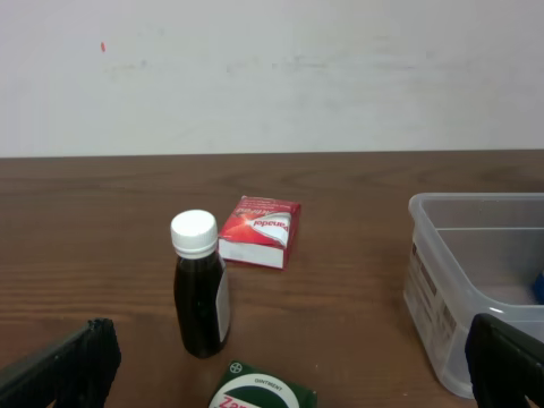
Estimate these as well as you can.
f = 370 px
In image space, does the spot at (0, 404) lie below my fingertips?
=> Yes.
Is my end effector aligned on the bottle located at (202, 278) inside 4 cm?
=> No.
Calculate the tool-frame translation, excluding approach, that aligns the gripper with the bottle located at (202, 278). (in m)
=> To center the bottle located at (202, 278) on the tool axis, the gripper moves 0.055 m to the left and 0.082 m down.
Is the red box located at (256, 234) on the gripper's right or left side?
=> I'd say left.
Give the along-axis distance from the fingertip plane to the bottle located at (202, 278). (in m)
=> About 0.131 m along the axis.
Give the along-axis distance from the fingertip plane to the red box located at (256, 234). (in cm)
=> Around 24.5 cm to go.
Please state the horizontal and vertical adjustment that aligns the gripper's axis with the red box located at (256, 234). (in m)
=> Go 0.028 m to the left and 0.115 m down.
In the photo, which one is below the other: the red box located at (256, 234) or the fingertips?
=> The fingertips appear below the red box located at (256, 234) in the photo.
